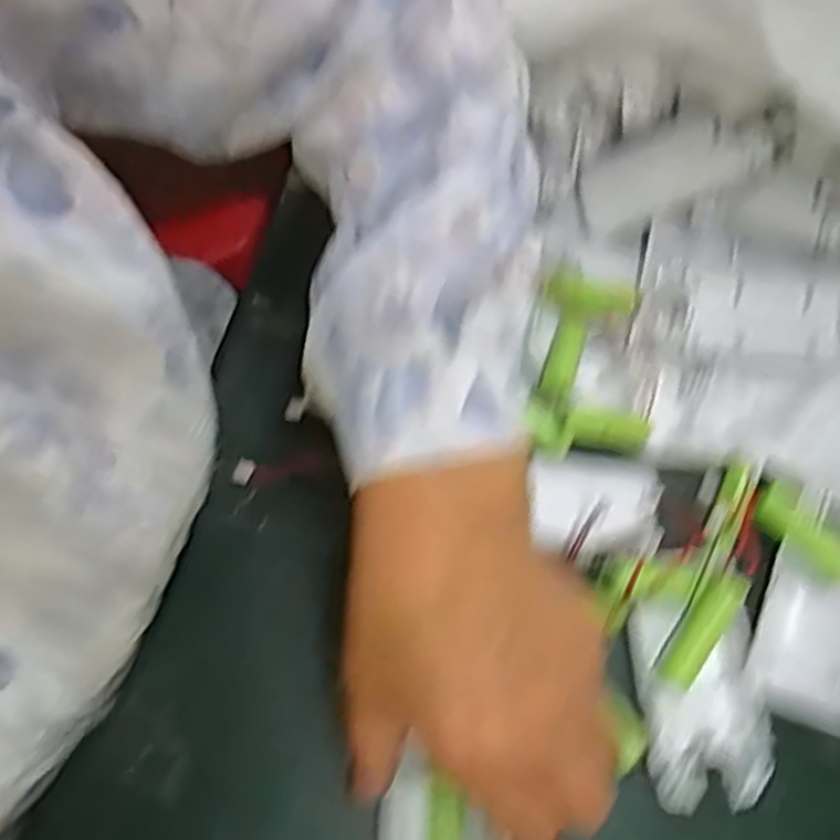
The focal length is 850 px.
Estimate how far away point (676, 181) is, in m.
0.42
